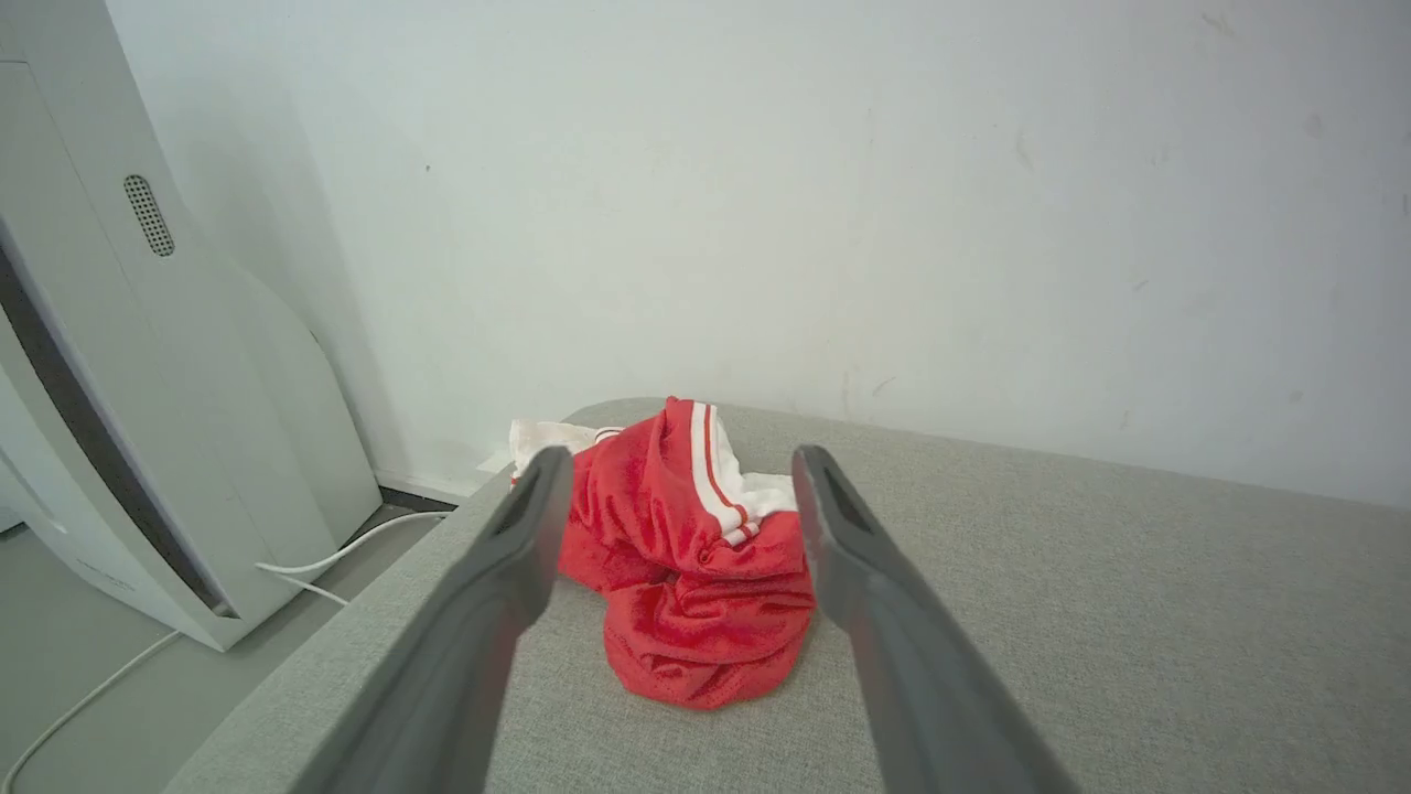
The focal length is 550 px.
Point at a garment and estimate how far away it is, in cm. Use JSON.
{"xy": [684, 544], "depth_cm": 26.4}
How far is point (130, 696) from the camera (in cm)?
66.6
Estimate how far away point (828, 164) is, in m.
0.50
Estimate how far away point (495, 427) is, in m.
0.82
